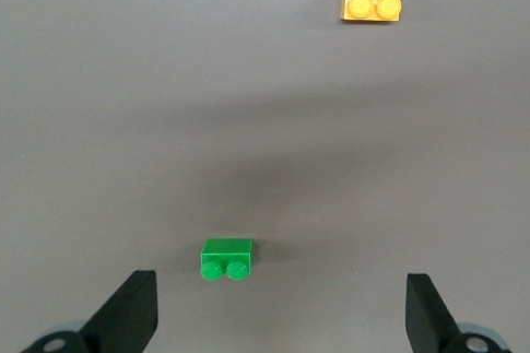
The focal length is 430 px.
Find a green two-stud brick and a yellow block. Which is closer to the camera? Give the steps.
Green two-stud brick: pixel (223, 256), depth ≈ 54.3 cm
Yellow block: pixel (380, 7), depth ≈ 46.0 cm
Comparison: 46.0 < 54.3
Answer: yellow block
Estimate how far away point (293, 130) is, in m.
0.538
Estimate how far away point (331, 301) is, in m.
0.604
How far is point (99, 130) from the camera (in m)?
0.521
